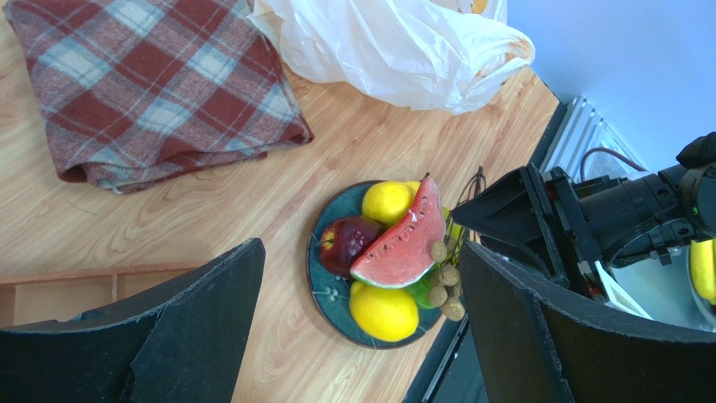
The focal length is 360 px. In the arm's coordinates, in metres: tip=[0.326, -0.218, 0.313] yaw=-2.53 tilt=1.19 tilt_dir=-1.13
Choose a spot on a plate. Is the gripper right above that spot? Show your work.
Plate: at (329, 287)
Going straight down, the gripper lands at: (260, 288)
Gap right in the image ≈ 0.078 m
Gap up in the image ≈ 0.003 m
Image right, in the arm's axes = (cos(yaw), sin(yaw)) = (cos(-2.53), sin(-2.53)) = (-0.819, -0.574)
Image up, in the arm's axes = (-sin(yaw), cos(yaw)) = (0.574, -0.819)
Move = gap right × image right + gap up × image up = 0.078 × (-0.819, -0.574) + 0.003 × (0.574, -0.819) = (-0.062, -0.047) m
New position = tip + move = (0.326, -0.218) + (-0.062, -0.047) = (0.264, -0.265) m
Distance to move = √((-0.062)² + (-0.047)²) = 0.078 m
Lined up (within 0.02 m)? 0.078 ≥ 0.02, so no
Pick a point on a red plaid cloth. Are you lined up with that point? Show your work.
Red plaid cloth: at (165, 95)
Going straight down, the gripper lands at: (260, 288)
Gap right in the image ≈ -0.125 m
Gap up in the image ≈ 0.199 m
Image right, in the arm's axes = (cos(yaw), sin(yaw)) = (cos(-2.53), sin(-2.53)) = (-0.819, -0.574)
Image up, in the arm's axes = (-sin(yaw), cos(yaw)) = (0.574, -0.819)
Move = gap right × image right + gap up × image up = -0.125 × (-0.819, -0.574) + 0.199 × (0.574, -0.819) = (0.217, -0.091) m
New position = tip + move = (0.326, -0.218) + (0.217, -0.091) = (0.543, -0.309) m
Distance to move = √(0.217² + (-0.091)²) = 0.235 m
Lined up (within 0.02 m)? 0.235 ≥ 0.02, so no
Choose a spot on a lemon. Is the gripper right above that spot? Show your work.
Lemon: at (384, 308)
Going straight down, the gripper lands at: (260, 288)
Gap right in the image ≈ 0.127 m
Gap up in the image ≈ -0.021 m
Image right, in the arm's axes = (cos(yaw), sin(yaw)) = (cos(-2.53), sin(-2.53)) = (-0.819, -0.574)
Image up, in the arm's axes = (-sin(yaw), cos(yaw)) = (0.574, -0.819)
Move = gap right × image right + gap up × image up = 0.127 × (-0.819, -0.574) + (-0.021) × (0.574, -0.819) = (-0.116, -0.056) m
New position = tip + move = (0.326, -0.218) + (-0.116, -0.056) = (0.210, -0.274) m
Distance to move = √((-0.116)² + (-0.056)²) = 0.129 m
Lined up (within 0.02 m)? 0.129 ≥ 0.02, so no
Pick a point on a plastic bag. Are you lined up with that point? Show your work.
Plastic bag: at (426, 56)
Going straight down, the gripper lands at: (260, 288)
Gap right in the image ≈ 0.102 m
Gap up in the image ≈ 0.197 m
Image right, in the arm's axes = (cos(yaw), sin(yaw)) = (cos(-2.53), sin(-2.53)) = (-0.819, -0.574)
Image up, in the arm's axes = (-sin(yaw), cos(yaw)) = (0.574, -0.819)
Move = gap right × image right + gap up × image up = 0.102 × (-0.819, -0.574) + 0.197 × (0.574, -0.819) = (0.030, -0.220) m
New position = tip + move = (0.326, -0.218) + (0.030, -0.220) = (0.356, -0.438) m
Distance to move = √(0.030² + (-0.220)²) = 0.222 m
Lined up (within 0.02 m)? 0.222 ≥ 0.02, so no
